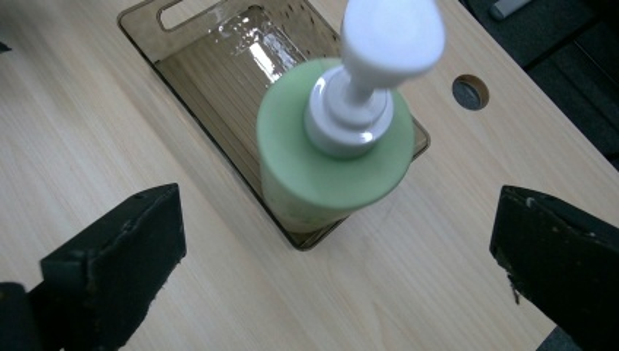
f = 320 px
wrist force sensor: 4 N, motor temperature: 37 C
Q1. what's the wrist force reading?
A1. The wrist force sensor reads 4 N.

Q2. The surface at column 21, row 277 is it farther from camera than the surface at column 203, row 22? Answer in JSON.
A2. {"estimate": false}

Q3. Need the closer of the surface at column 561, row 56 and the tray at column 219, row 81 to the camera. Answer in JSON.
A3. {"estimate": "tray at column 219, row 81"}

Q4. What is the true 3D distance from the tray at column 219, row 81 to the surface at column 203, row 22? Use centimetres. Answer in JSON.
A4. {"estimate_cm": 6.5}

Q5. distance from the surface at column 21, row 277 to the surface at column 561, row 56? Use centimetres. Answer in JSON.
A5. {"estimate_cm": 160.6}

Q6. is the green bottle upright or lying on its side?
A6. Standing upright

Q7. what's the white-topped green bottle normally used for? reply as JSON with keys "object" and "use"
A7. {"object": "pump bottle", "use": "dispensing liquid such as soap or lotion"}

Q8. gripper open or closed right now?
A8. The gripper is open.

